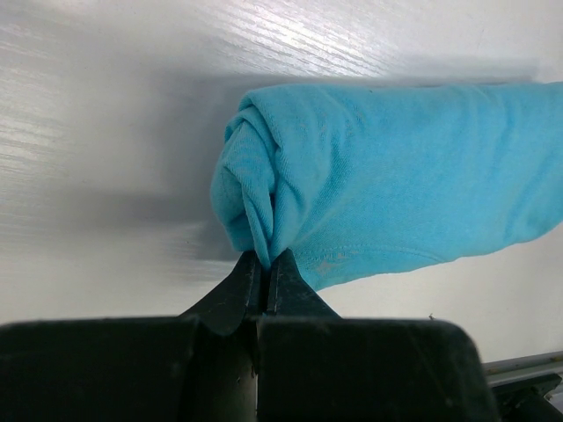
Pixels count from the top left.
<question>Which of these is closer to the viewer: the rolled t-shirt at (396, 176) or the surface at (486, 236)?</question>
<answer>The rolled t-shirt at (396, 176).</answer>
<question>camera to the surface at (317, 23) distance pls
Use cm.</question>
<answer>14.3 cm.</answer>
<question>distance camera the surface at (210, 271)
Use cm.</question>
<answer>18.0 cm.</answer>
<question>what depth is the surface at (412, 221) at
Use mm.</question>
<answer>168 mm.</answer>
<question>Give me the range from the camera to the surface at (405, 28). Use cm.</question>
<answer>16.0 cm.</answer>
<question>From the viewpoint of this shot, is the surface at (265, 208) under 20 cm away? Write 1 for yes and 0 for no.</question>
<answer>1</answer>
